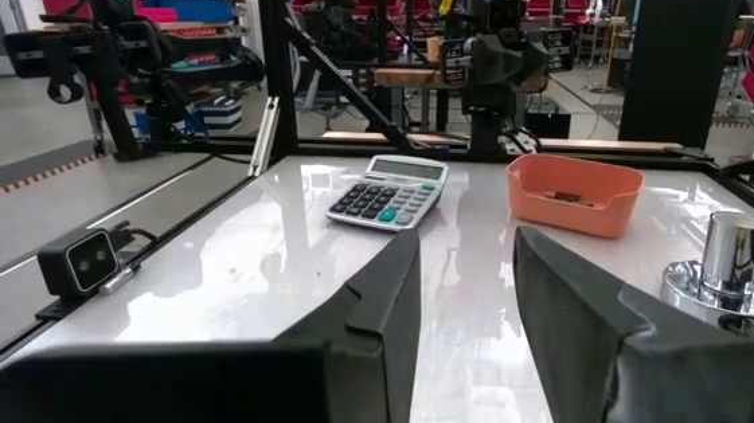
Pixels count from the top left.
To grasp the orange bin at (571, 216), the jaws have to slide right.
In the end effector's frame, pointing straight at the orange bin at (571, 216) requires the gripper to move down.
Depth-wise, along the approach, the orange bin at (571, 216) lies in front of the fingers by 14.6 inches.
